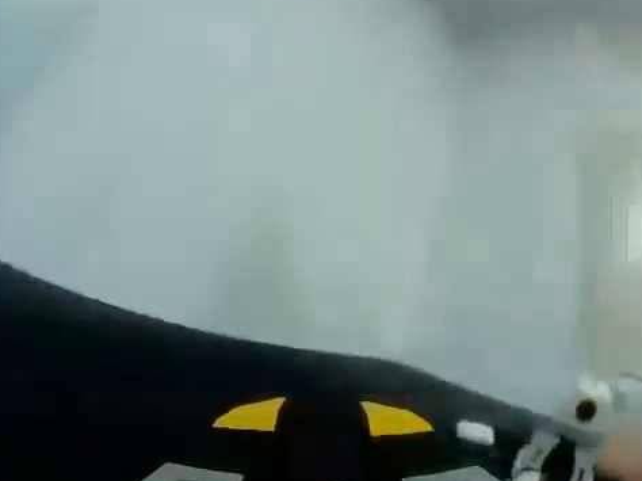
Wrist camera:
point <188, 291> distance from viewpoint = 496mm
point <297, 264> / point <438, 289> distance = 483mm
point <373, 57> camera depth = 710mm
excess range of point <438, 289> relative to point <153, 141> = 404mm
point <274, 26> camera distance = 542mm
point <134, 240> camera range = 433mm
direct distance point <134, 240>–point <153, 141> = 182mm
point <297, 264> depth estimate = 625mm
